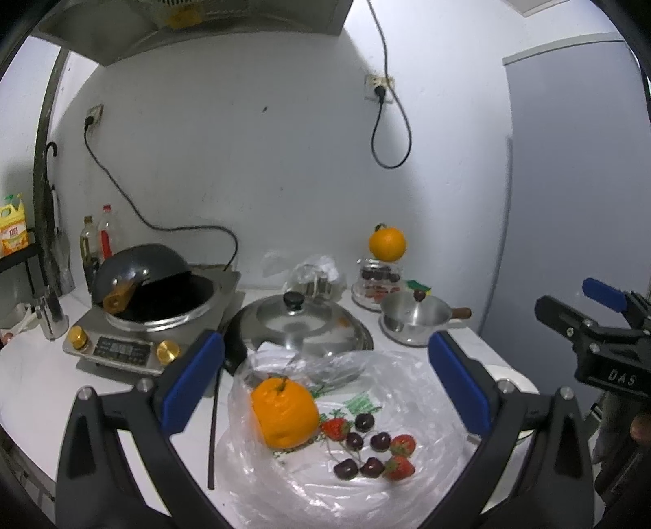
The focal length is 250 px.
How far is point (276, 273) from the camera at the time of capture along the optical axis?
2.451ft

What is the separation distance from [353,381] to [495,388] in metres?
0.359

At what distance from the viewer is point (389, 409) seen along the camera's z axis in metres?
0.325

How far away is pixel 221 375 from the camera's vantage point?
1.246ft

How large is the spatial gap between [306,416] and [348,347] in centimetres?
20.8

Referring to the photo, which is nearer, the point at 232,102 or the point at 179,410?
the point at 179,410

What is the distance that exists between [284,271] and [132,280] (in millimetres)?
451

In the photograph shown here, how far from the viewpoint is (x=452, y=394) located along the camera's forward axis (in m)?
0.082

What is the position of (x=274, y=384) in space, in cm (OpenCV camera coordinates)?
(-5.9, 14.6, 27.3)

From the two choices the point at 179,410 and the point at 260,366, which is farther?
the point at 260,366

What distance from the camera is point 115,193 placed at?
1.922 ft

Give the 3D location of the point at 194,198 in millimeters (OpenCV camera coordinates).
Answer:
(-382, -192, 647)

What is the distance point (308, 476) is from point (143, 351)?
0.304 metres

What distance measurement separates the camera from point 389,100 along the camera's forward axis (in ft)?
2.068

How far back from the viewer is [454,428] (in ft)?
0.771

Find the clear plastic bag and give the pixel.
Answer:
[366,484]

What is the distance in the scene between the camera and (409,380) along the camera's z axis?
30.2 centimetres

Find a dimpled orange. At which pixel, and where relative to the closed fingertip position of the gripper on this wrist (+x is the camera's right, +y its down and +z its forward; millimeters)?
(284, 413), offset (-44, 134, 111)

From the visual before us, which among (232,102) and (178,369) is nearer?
(178,369)
